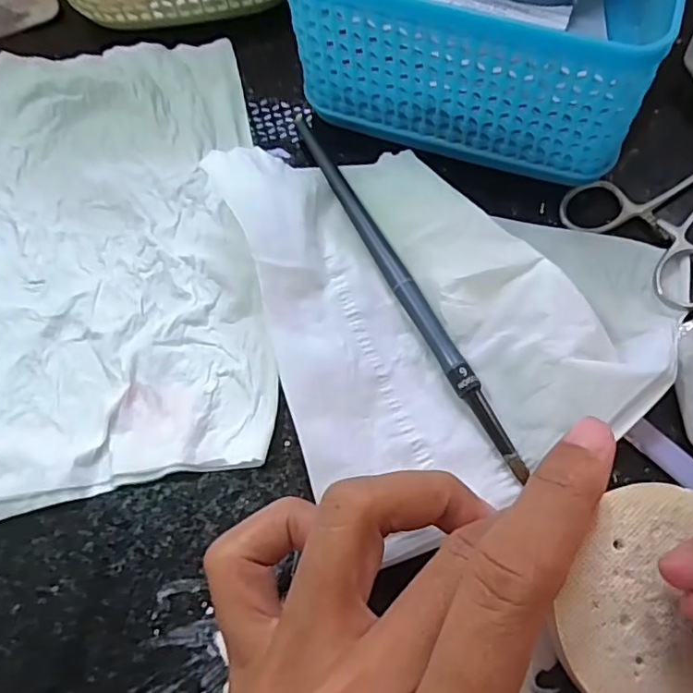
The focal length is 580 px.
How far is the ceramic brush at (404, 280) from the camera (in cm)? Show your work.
Edge pixels: (294, 119), (527, 478)
Real size parallel to the image plane ≈ 15.3 cm
Size in pixels = sqrt((527 - 294)^2 + (478 - 119)^2) = 428 px
Distance = focal length * real size / size in pixels = 580 * 15.3 / 428 = 20.7 cm
